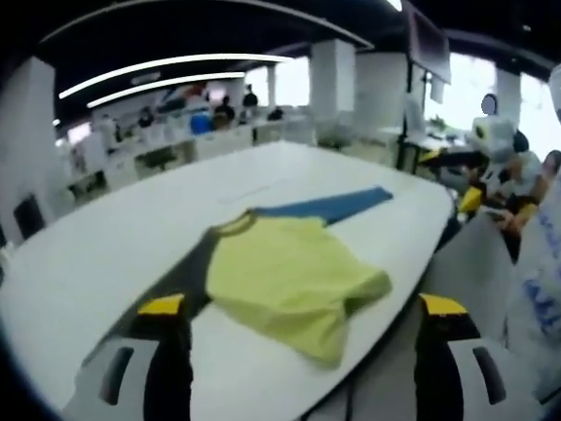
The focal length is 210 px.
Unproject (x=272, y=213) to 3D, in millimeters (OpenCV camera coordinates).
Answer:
(-23, 9, 566)

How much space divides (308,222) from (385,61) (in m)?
5.153

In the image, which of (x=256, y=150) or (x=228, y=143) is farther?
(x=228, y=143)

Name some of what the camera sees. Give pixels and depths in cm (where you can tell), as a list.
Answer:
- dark grey sleeve (182,281): 35.9 cm
- blue sleeve (337,206): 58.6 cm
- white table (98,256)
- yellow garment (282,281): 35.5 cm

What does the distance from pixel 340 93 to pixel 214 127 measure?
2.905 metres

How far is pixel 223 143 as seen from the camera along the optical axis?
2.442m

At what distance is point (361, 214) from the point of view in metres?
0.545

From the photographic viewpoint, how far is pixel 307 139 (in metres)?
2.643

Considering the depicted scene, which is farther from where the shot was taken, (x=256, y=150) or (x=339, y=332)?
(x=256, y=150)

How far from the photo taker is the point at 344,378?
0.641ft

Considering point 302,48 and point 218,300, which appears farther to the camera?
point 302,48

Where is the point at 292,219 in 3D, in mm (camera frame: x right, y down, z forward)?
(31, 24, 534)

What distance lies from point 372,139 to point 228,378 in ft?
17.352

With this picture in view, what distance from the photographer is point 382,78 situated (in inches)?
145.85

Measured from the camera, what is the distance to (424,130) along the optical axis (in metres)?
0.921

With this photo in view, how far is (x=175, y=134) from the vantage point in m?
2.191

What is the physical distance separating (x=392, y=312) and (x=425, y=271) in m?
0.148

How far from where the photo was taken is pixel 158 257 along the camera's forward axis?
0.423 meters
